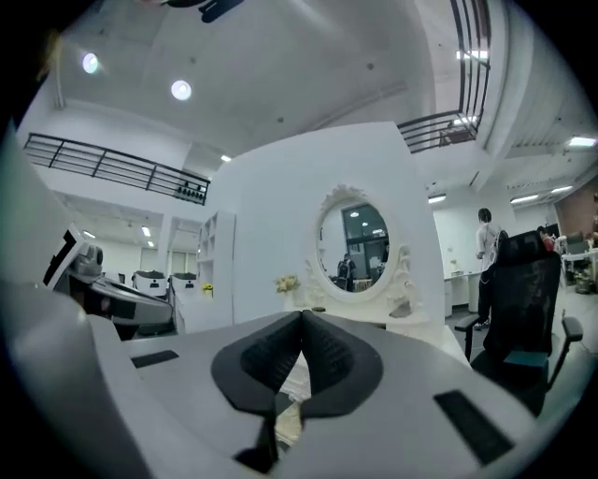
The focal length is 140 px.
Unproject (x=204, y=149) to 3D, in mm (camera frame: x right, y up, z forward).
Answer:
(-3512, 3304, 3989)

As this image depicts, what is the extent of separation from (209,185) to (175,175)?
1.048m

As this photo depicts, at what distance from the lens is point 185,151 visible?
128.08 inches

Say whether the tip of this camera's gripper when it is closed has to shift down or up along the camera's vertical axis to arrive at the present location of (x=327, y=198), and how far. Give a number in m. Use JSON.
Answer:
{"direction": "up", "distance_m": 0.340}

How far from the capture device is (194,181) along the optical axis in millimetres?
3353

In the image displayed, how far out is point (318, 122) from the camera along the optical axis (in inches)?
163.46

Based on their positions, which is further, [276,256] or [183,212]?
[183,212]

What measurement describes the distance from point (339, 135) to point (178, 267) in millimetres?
6566

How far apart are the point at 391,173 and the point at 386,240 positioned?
41.9 centimetres

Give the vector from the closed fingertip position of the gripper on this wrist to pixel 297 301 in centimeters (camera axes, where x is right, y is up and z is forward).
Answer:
(-2.2, -38.3, 86.2)

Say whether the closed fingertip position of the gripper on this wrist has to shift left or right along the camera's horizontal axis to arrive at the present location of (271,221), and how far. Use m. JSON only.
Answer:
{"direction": "left", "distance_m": 0.283}

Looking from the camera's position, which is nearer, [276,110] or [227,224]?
[227,224]

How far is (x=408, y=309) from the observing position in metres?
0.523

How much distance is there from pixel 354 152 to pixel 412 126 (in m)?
2.758

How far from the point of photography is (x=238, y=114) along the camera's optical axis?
3.381 m

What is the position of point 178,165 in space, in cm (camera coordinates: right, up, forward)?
(-359.1, 221.8, 308.3)

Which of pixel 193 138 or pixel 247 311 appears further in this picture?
pixel 193 138

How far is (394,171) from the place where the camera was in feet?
2.369

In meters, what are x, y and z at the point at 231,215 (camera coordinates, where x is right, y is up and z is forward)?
(-0.981, 0.352, 1.844)

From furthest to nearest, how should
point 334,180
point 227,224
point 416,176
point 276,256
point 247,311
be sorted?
point 227,224
point 247,311
point 276,256
point 334,180
point 416,176

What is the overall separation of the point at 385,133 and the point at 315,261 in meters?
1.051

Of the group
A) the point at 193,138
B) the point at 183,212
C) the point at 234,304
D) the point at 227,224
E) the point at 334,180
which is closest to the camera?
the point at 334,180

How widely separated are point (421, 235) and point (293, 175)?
1.116 m

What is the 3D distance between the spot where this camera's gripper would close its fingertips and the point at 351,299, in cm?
75.3

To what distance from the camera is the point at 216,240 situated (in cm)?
165.4

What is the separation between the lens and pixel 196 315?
1.300 m

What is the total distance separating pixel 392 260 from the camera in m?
0.644
